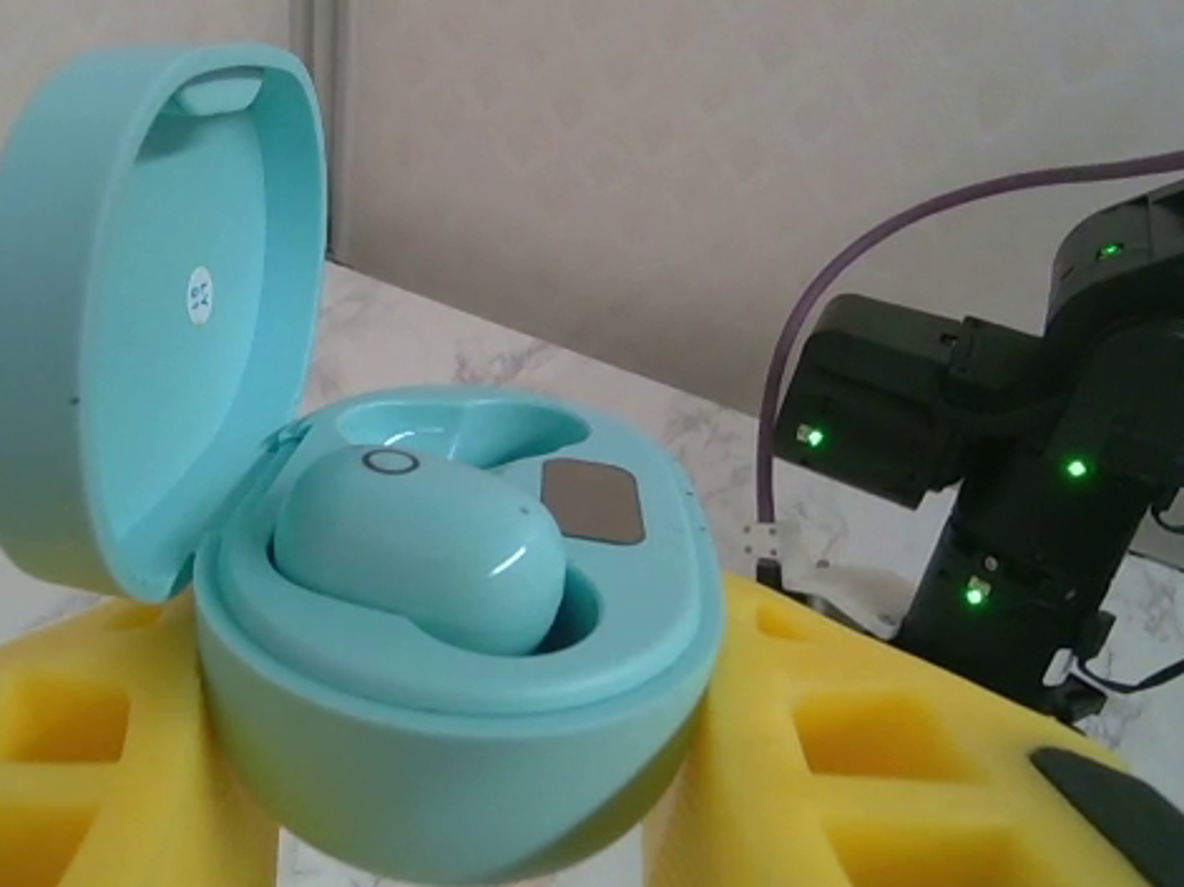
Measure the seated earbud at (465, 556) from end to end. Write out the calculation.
Actual size ≈ 2.3 cm
Edge pixels: (293, 490), (563, 594)
Size in the image = sqrt((563 - 293)^2 + (594 - 490)^2) = 289 px
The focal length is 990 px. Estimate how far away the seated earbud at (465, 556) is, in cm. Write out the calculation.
Distance = focal length * actual size / size in the image = 990 * 2.3 / 289 = 7.9 cm
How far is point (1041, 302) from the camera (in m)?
0.634
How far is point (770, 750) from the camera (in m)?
0.065
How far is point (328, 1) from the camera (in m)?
0.764
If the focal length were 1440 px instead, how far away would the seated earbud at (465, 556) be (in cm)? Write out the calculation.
Distance = focal length * actual size / size in the image = 1440 * 2.3 / 289 = 11.5 cm
